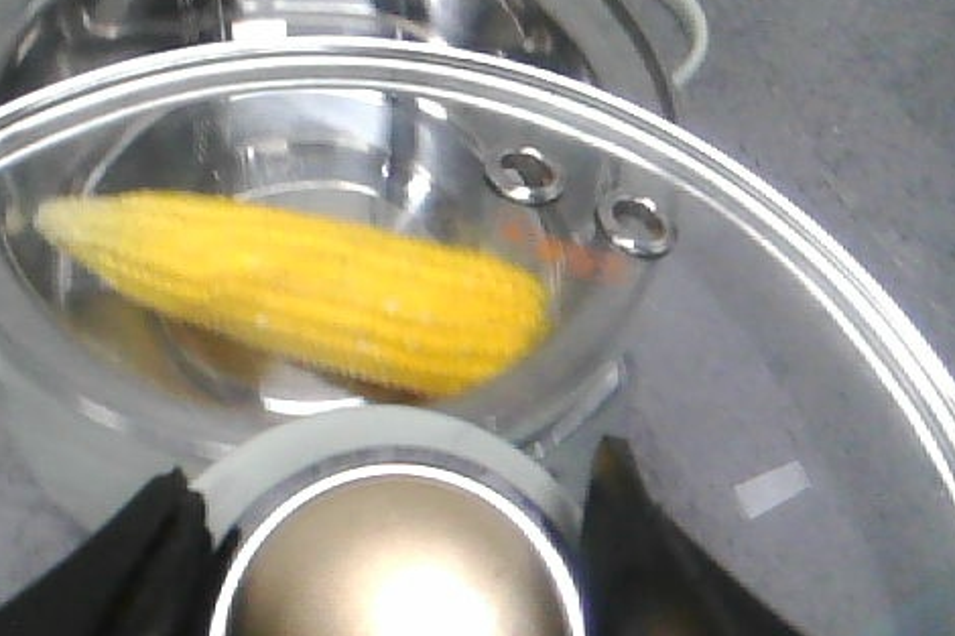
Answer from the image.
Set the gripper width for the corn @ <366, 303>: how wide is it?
approximately 3.9 centimeters

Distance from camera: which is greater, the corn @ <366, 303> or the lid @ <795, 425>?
the lid

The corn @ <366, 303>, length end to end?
approximately 14.5 centimeters

